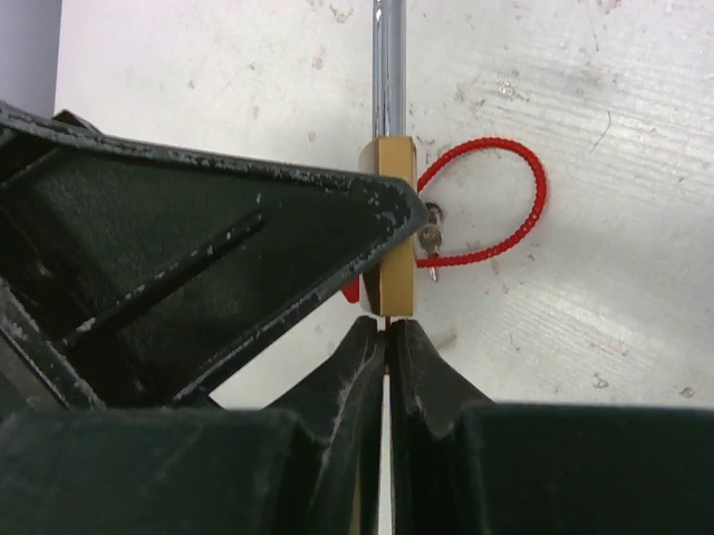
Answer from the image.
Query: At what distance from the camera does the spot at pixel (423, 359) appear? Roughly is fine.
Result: around 10 cm
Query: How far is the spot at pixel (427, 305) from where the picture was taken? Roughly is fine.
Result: around 29 cm
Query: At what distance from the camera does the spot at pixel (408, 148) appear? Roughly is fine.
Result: around 12 cm
